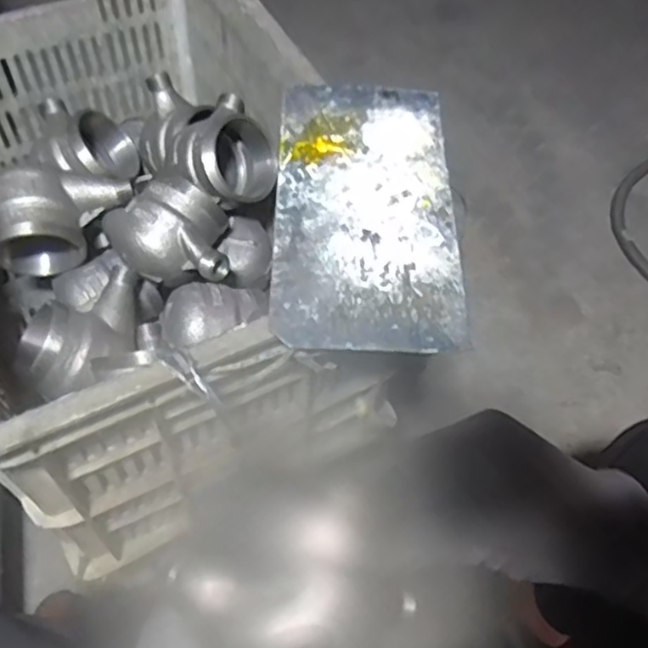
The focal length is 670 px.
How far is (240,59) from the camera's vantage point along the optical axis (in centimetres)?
61.7

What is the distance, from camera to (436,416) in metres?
0.918

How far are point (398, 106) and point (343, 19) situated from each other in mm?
998

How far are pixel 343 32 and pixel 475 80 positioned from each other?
299 millimetres

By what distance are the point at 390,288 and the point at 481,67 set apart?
1.066 meters

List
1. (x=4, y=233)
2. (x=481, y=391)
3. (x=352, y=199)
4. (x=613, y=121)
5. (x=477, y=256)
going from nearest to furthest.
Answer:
(x=352, y=199), (x=4, y=233), (x=481, y=391), (x=477, y=256), (x=613, y=121)

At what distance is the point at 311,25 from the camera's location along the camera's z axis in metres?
1.408

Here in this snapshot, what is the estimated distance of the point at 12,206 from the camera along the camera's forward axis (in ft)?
1.860

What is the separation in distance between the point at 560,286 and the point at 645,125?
389mm

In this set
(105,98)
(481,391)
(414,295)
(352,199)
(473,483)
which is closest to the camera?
(473,483)

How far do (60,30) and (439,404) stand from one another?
0.634 metres

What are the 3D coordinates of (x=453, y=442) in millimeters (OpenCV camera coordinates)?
(55, 51, 286)

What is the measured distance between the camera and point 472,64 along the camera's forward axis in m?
1.334

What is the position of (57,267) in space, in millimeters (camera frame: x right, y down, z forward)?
(-242, -52, 617)

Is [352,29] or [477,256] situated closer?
[477,256]

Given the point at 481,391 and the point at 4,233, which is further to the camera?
the point at 481,391

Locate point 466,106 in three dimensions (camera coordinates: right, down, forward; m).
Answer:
(0.276, -0.420, 1.295)

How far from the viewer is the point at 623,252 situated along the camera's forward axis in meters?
1.107

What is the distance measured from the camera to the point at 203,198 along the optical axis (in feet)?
1.909

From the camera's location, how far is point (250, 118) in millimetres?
639

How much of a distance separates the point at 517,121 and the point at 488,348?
0.521m

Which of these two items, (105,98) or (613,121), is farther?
(613,121)

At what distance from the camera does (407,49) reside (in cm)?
138.5
